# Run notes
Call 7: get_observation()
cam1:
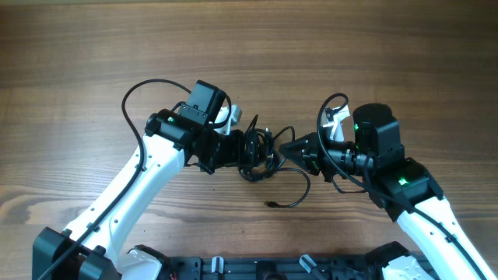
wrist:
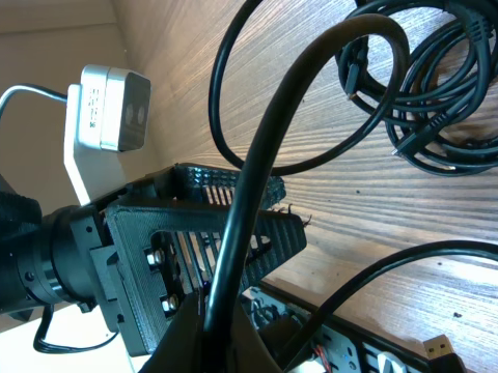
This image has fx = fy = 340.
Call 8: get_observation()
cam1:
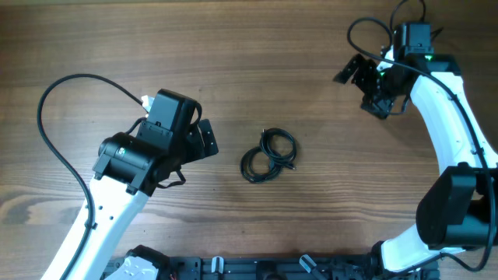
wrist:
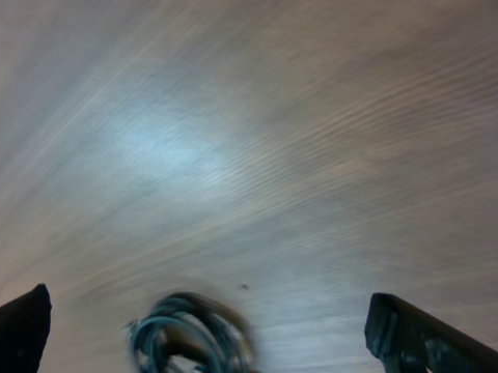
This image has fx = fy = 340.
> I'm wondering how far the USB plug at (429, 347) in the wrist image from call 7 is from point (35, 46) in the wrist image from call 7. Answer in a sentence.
It's about 93.2 cm.
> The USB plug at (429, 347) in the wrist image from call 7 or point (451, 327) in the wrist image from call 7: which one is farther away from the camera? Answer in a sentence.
Point (451, 327) in the wrist image from call 7, it's more distant.
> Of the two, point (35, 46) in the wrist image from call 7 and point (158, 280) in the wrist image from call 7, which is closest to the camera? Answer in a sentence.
Point (158, 280) in the wrist image from call 7 is nearer the lens.
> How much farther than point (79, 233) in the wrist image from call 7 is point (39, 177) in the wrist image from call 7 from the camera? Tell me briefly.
Around 61.3 cm deeper.
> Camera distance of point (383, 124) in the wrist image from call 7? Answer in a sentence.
The camera is 29.2 cm from point (383, 124) in the wrist image from call 7.
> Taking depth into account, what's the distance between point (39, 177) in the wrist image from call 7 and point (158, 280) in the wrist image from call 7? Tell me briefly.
Estimated: 78.2 cm.
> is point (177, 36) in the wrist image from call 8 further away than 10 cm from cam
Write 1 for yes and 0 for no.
1
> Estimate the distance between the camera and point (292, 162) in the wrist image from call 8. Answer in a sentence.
Point (292, 162) in the wrist image from call 8 sits about 20.8 cm away.
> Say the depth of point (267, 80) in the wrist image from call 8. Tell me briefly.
Estimated at 19.7 cm.
